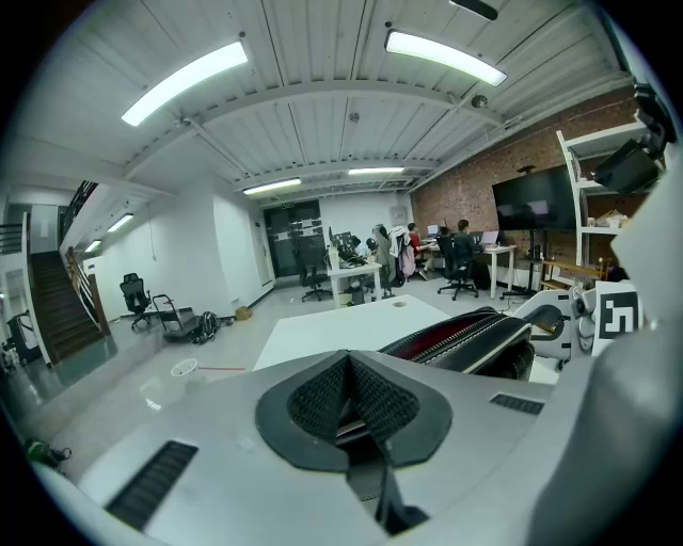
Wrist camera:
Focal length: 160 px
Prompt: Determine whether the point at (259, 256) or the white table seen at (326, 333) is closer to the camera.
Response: the white table seen at (326, 333)

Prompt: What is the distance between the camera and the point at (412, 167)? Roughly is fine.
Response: About 11 ft.

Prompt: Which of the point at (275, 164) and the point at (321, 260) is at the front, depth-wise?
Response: That would be the point at (275, 164).

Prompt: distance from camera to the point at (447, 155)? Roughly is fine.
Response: I'd estimate 9 ft.

